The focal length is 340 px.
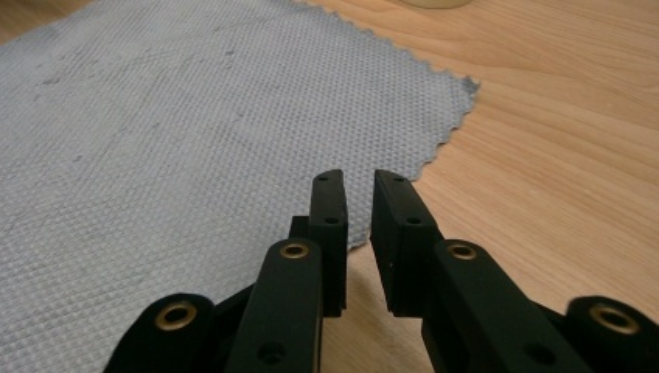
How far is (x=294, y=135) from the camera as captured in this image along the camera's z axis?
0.158m

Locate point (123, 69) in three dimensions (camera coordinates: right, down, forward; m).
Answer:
(-0.114, -0.065, 0.186)

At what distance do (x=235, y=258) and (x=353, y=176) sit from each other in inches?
2.30

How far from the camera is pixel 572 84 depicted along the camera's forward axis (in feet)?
0.584

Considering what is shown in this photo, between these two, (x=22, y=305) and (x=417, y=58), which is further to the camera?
(x=417, y=58)

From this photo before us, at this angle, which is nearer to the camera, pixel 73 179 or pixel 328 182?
pixel 328 182

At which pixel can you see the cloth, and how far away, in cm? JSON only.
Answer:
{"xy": [171, 132], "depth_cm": 16.0}

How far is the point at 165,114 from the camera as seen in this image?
167mm

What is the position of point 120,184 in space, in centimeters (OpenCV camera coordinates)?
(-8.9, -0.1, 14.4)

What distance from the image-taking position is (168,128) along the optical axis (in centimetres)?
16.2

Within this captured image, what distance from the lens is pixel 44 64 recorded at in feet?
0.622

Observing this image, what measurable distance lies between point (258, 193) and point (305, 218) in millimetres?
54

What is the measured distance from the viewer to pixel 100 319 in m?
0.113

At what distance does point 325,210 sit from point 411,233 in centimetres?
2.1

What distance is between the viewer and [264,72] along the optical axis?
0.184 metres

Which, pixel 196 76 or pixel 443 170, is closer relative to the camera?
pixel 443 170

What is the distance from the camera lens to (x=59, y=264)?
4.87 inches

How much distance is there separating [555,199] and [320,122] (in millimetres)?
107
